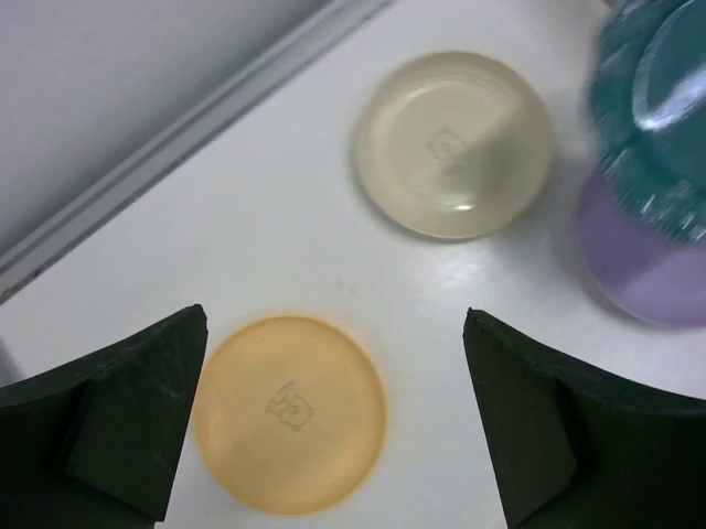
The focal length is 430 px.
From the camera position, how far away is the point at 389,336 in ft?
1.47

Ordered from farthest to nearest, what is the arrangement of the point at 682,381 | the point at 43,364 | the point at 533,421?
the point at 43,364, the point at 682,381, the point at 533,421

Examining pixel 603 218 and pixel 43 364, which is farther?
pixel 43 364

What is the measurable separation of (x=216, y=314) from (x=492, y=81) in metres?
0.39

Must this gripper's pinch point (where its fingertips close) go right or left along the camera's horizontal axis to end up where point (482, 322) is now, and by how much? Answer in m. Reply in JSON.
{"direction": "right", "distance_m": 0.044}

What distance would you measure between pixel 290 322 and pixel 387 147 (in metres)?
0.21

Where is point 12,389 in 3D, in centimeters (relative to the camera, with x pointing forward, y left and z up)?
(7.9, 6.3, -2.3)

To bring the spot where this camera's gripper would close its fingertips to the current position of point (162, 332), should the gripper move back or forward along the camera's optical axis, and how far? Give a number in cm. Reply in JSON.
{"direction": "back", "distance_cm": 3.4}

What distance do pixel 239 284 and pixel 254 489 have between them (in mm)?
209

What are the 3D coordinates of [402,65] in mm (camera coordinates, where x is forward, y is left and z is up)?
(460, -48, 213)

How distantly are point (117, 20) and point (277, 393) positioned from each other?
1.242 ft

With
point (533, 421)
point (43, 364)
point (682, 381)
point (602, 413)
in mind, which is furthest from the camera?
point (43, 364)

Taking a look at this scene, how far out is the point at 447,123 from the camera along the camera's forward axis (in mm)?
460

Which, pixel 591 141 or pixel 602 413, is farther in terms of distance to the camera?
pixel 591 141

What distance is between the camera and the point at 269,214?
47.1cm

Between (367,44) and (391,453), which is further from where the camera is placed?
(367,44)

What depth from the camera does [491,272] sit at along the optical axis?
446 mm

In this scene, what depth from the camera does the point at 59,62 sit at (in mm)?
372

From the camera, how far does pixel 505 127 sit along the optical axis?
1.490 feet

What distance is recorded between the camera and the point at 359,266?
458mm

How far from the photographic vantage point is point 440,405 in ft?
1.44

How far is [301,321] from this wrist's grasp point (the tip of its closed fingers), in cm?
30.3

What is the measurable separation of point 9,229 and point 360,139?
409 millimetres

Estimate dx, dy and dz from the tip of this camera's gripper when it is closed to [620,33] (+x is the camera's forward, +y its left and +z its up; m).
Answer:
(0.115, -0.169, 0.161)

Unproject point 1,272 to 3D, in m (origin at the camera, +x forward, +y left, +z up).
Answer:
(0.491, 0.408, -0.009)

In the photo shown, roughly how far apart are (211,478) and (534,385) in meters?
0.45

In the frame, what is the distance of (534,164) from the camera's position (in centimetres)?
44.5
